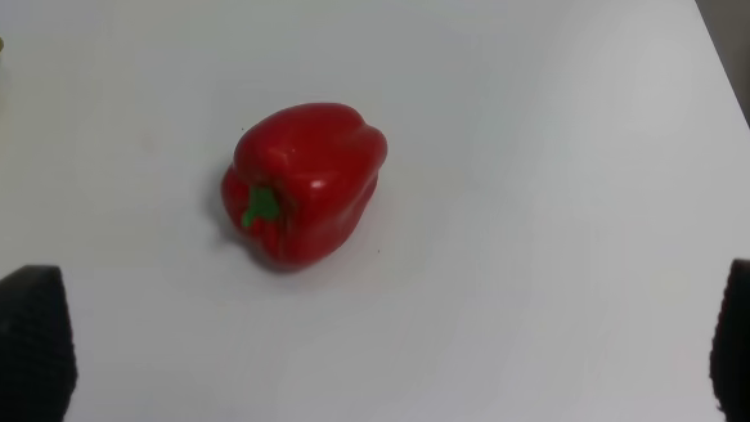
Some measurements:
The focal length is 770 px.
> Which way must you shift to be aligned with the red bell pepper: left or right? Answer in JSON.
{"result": "left"}
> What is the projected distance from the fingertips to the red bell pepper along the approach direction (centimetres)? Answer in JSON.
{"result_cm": 23.7}
